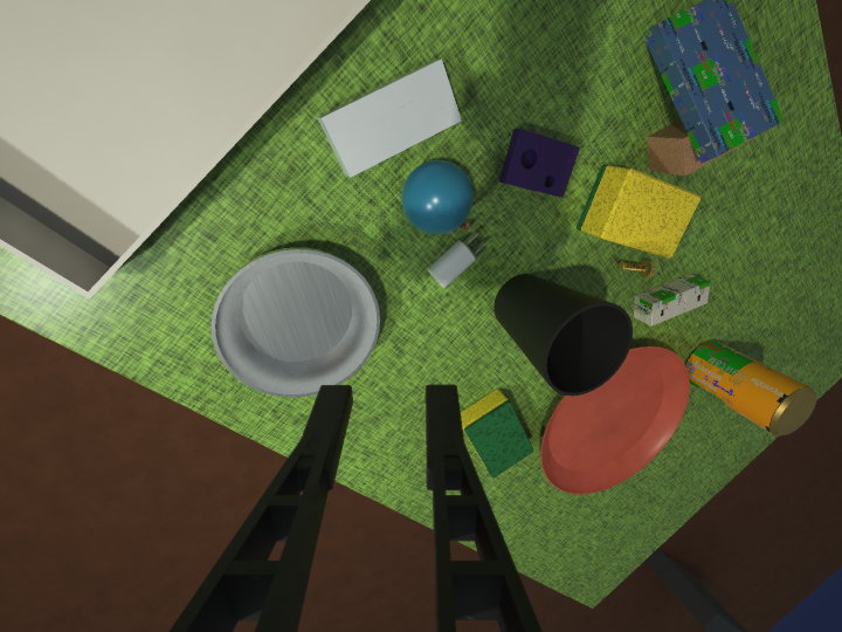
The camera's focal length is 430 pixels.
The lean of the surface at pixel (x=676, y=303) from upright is 90 degrees.
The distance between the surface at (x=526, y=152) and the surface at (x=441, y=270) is 5.0 inches.
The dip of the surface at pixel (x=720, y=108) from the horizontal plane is 26 degrees.
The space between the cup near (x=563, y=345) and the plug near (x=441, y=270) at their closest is 2.0 inches.
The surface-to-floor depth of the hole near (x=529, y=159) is 0.3 inches.
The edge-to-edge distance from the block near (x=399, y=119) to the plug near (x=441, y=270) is 3.7 inches.
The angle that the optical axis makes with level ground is 59 degrees.
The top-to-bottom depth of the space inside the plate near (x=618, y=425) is 0.7 inches.
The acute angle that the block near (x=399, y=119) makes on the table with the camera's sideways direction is 23 degrees.
